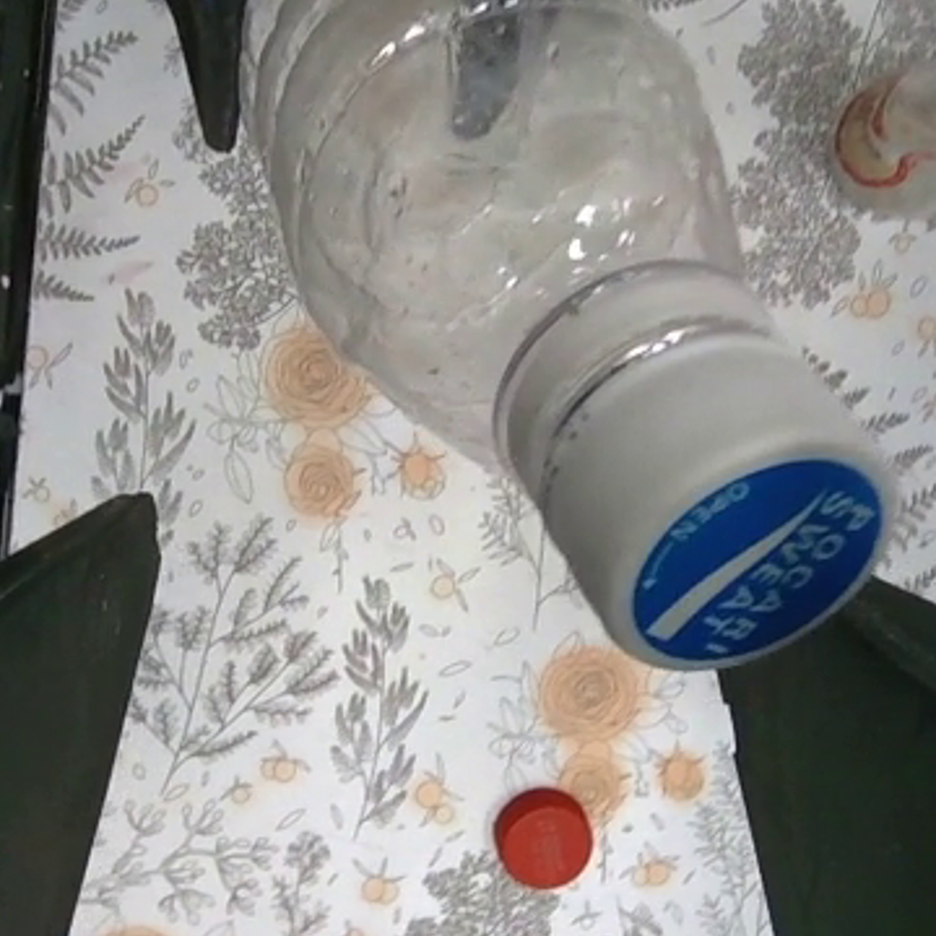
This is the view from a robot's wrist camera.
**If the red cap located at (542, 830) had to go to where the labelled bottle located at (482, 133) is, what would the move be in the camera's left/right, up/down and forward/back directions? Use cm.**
3.8 cm left, 21.0 cm up, 29.7 cm back

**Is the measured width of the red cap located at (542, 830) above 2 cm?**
yes

